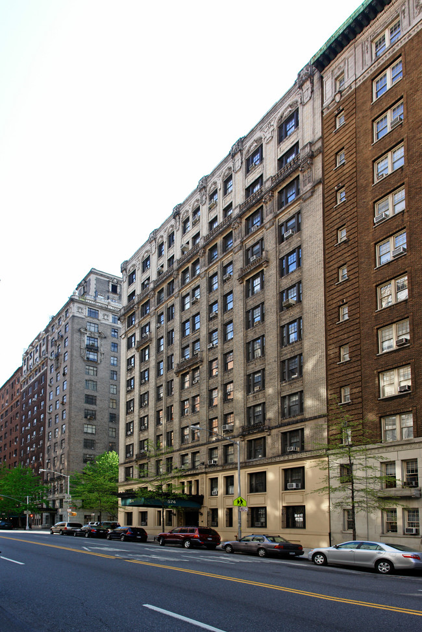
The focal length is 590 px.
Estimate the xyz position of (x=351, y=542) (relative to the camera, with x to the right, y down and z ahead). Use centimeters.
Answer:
(590, 953, 2473)

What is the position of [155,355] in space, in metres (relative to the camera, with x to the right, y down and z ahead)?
(-6.13, 4.37, 65.06)

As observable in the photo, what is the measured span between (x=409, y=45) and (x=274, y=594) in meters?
33.7

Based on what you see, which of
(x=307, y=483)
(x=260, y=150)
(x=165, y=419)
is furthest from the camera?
(x=165, y=419)

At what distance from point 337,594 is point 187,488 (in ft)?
136

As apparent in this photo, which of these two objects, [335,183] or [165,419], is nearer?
[335,183]

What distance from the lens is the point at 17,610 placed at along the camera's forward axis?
1197cm

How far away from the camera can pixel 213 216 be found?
56969 mm

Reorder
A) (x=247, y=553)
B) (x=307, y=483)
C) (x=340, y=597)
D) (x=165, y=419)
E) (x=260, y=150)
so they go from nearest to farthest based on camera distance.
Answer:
(x=340, y=597) < (x=247, y=553) < (x=307, y=483) < (x=260, y=150) < (x=165, y=419)

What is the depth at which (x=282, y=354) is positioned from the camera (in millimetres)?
43688

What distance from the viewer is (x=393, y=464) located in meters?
32.3

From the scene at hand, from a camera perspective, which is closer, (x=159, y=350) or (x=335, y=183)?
(x=335, y=183)

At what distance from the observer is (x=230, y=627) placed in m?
10.0

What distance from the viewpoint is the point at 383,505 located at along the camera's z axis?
3158 centimetres

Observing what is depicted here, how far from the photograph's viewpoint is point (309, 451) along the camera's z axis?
39031 millimetres

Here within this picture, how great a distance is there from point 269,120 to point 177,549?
34.5 m

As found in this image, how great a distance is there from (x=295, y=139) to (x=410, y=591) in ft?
122

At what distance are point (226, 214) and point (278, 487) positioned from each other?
25.7 m

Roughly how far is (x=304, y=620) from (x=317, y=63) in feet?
136

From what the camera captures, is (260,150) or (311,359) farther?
(260,150)

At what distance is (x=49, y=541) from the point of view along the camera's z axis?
4175cm

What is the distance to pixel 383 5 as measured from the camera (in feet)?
127

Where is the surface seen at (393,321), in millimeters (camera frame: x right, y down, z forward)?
(10452, 334, 33719)
